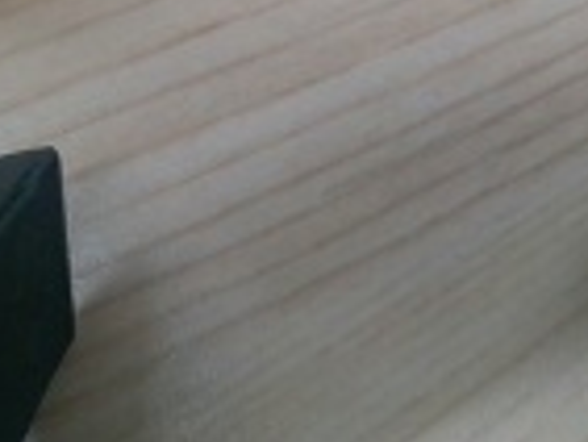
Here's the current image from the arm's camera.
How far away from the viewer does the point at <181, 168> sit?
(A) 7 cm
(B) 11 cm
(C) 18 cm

B

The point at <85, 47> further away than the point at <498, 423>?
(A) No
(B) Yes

B

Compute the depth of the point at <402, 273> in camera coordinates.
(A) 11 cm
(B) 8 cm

A

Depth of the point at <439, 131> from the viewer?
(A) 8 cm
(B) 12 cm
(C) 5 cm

B

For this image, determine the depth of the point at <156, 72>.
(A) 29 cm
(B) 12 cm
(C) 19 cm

B

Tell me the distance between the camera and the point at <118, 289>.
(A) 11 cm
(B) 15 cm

A

